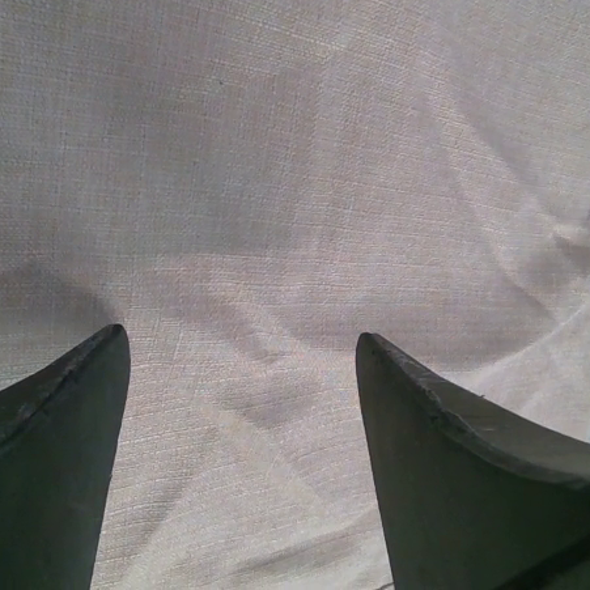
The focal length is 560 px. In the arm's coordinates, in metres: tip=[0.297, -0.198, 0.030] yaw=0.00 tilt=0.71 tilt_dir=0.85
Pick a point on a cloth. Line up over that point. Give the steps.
Cloth: pixel (254, 158)
Where the gripper would land: (202, 315)
Offset right in the image: about 0.017 m
Offset up in the image: about 0.045 m
Image right, in the arm's axes = (cos(yaw), sin(yaw)) = (cos(0.00), sin(0.00)) = (1.000, 0.000)
Image up, in the arm's axes = (-sin(yaw), cos(yaw)) = (0.000, 1.000)
Move = offset right * image right + offset up * image up = 0.017 * (1.000, 0.000) + 0.045 * (0.000, 1.000) = (0.017, 0.045) m
Goal = tip + move = (0.297, -0.198) + (0.017, 0.045) = (0.314, -0.153) m
Length of the move = sqrt(0.017^2 + 0.045^2) = 0.048 m
Lined up before the move (within 0.02 m)? 0.048 >= 0.02, so no
